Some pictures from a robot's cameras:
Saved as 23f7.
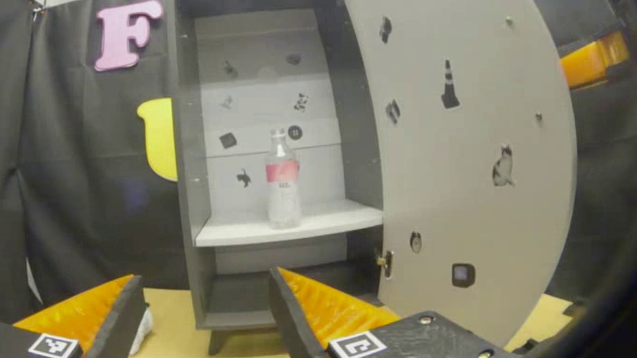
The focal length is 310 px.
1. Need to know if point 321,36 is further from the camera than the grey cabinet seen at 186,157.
yes
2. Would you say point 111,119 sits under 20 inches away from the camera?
no
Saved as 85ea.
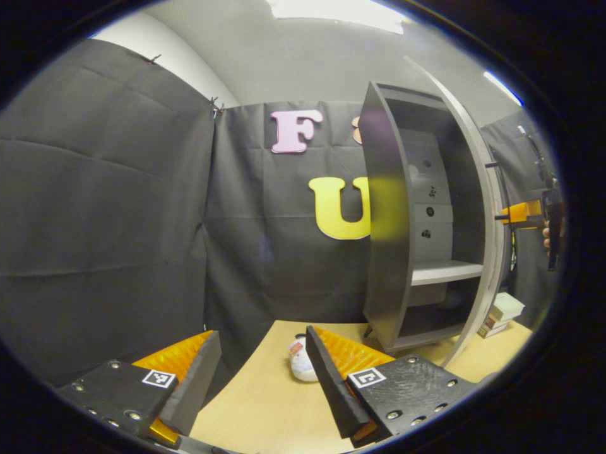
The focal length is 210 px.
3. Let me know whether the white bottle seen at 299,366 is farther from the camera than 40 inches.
no
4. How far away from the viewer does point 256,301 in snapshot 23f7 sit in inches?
approx. 24.7 inches
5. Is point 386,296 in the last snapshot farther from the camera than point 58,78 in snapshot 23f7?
no
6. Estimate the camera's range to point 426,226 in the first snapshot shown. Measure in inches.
approx. 16.9 inches
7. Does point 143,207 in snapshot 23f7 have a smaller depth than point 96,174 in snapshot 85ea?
no
